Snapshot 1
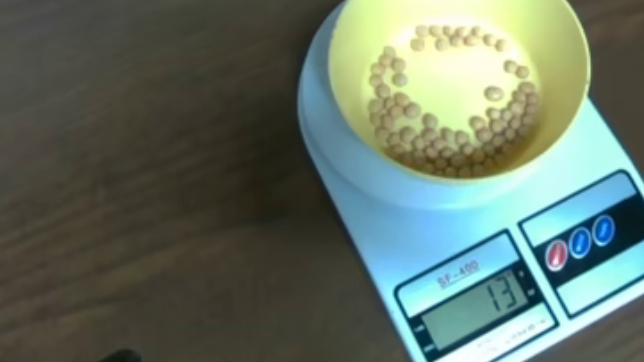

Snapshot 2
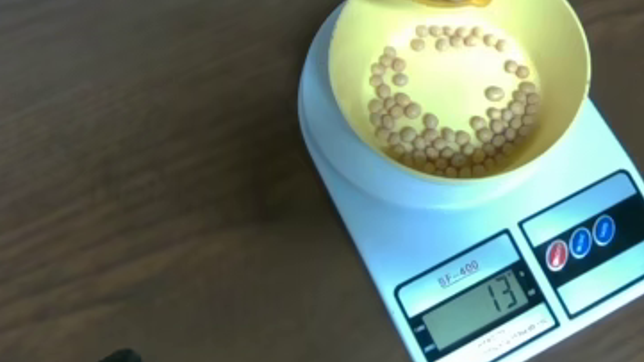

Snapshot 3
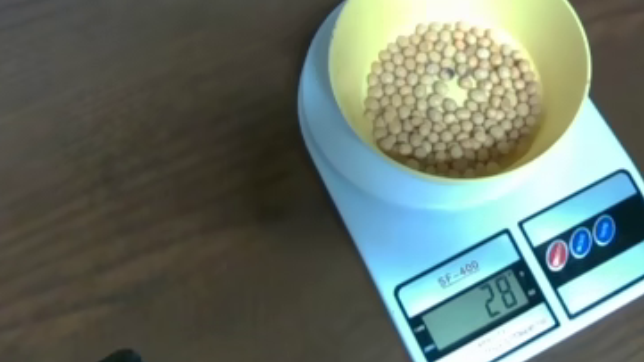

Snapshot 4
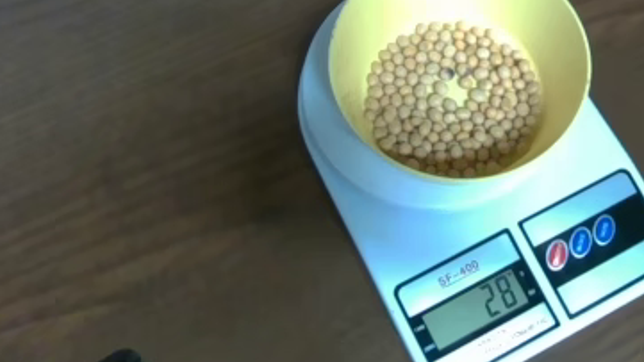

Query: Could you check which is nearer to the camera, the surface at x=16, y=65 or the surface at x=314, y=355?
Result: The surface at x=314, y=355.
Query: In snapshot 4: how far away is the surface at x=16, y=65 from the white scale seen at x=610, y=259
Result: 37.0 centimetres.
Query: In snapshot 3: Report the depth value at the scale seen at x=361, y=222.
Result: 30.0 centimetres.
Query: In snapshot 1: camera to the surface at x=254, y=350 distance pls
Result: 31.0 centimetres.
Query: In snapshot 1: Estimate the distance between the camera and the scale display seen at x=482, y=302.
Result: 28.3 centimetres.
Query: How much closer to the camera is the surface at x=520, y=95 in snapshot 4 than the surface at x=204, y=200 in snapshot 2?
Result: 5.9 centimetres.
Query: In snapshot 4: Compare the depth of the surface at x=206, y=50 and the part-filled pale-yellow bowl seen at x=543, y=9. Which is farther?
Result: The surface at x=206, y=50.
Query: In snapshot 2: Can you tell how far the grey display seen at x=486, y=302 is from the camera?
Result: 28.3 centimetres.
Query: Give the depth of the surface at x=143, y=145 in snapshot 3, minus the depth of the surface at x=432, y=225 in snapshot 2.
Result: 6.2 centimetres.
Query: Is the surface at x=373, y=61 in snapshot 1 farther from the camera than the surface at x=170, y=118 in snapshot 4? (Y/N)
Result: N.
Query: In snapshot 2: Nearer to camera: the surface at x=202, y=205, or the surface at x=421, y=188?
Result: The surface at x=421, y=188.
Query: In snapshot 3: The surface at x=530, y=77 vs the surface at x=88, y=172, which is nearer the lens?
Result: The surface at x=530, y=77.
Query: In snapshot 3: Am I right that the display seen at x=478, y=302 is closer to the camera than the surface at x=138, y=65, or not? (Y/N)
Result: Y.
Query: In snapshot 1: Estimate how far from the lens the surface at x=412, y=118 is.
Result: 29.4 centimetres.
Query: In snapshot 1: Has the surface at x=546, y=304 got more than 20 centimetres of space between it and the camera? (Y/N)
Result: Y.
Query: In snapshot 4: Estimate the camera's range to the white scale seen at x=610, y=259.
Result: 28.2 centimetres.
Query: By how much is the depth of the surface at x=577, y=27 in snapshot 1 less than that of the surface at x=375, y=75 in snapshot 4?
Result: 4.7 centimetres.
